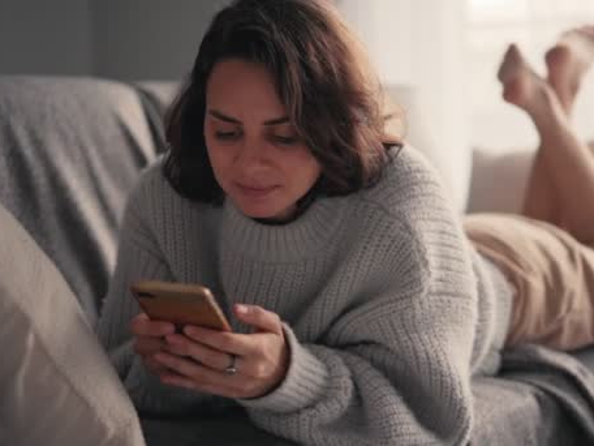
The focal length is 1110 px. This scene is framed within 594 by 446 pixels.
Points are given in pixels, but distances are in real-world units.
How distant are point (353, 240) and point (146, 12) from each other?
2910 millimetres

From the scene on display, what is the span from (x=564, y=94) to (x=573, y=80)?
4 centimetres

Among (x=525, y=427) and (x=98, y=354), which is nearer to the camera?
(x=98, y=354)

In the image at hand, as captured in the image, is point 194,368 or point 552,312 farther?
point 552,312

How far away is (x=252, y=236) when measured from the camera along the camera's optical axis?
1.39 metres

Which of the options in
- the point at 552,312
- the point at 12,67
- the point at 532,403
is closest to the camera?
the point at 532,403

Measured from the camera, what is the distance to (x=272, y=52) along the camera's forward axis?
1237 millimetres

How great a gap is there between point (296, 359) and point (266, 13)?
1.31ft

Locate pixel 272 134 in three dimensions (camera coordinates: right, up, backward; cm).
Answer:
(-3, 10, -124)

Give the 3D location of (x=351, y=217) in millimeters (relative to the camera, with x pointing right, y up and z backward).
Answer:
(67, 7, -1382)

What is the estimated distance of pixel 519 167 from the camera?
96.6 inches

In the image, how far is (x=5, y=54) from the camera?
145 inches

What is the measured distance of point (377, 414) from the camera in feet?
4.10

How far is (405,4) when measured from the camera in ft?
12.0

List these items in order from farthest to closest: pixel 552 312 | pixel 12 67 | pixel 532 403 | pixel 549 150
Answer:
pixel 12 67 > pixel 549 150 > pixel 552 312 > pixel 532 403

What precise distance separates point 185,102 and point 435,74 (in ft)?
7.68

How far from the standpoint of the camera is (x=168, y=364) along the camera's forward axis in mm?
1154

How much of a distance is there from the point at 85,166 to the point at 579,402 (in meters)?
0.85

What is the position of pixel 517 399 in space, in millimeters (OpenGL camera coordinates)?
(303, -242, -1519)

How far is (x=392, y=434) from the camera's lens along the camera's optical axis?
4.06ft

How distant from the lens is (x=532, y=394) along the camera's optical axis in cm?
156

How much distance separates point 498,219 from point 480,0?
1.72 meters

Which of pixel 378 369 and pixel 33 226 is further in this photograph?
pixel 33 226
